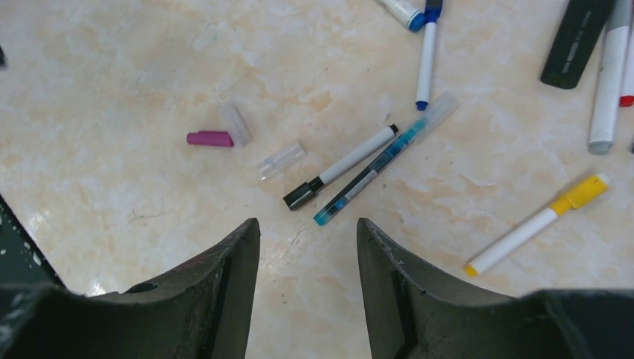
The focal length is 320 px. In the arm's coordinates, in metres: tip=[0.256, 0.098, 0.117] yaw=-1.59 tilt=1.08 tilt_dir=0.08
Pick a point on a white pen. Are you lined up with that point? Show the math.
White pen: at (304, 192)
Going straight down, the gripper lands at: (334, 235)
Error right in the picture: about -0.022 m
Error up in the picture: about 0.033 m
Picture right, in the arm's axes = (cos(yaw), sin(yaw)) = (cos(-1.59), sin(-1.59)) = (-0.019, -1.000)
Picture up, in the arm's axes = (-sin(yaw), cos(yaw)) = (1.000, -0.019)
Move = error right * picture right + error up * picture up = -0.022 * (-0.019, -1.000) + 0.033 * (1.000, -0.019) = (0.033, 0.021) m
Target = tip + move = (0.256, 0.098) + (0.033, 0.021) = (0.289, 0.119) m
Length of the move = sqrt(0.033^2 + 0.021^2) = 0.039 m
Lined up (within 0.02 m)? 0.039 >= 0.02, so no
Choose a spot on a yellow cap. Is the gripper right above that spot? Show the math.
Yellow cap: at (591, 188)
Going straight down, the gripper lands at: (334, 235)
Error right in the picture: about 0.174 m
Error up in the picture: about 0.030 m
Picture right, in the arm's axes = (cos(yaw), sin(yaw)) = (cos(-1.59), sin(-1.59)) = (-0.019, -1.000)
Picture up, in the arm's axes = (-sin(yaw), cos(yaw)) = (1.000, -0.019)
Move = error right * picture right + error up * picture up = 0.174 * (-0.019, -1.000) + 0.030 * (1.000, -0.019) = (0.027, -0.175) m
Target = tip + move = (0.256, 0.098) + (0.027, -0.175) = (0.283, -0.077) m
Length of the move = sqrt(0.027^2 + (-0.175)^2) = 0.177 m
Lined up (within 0.02 m)? 0.177 >= 0.02, so no
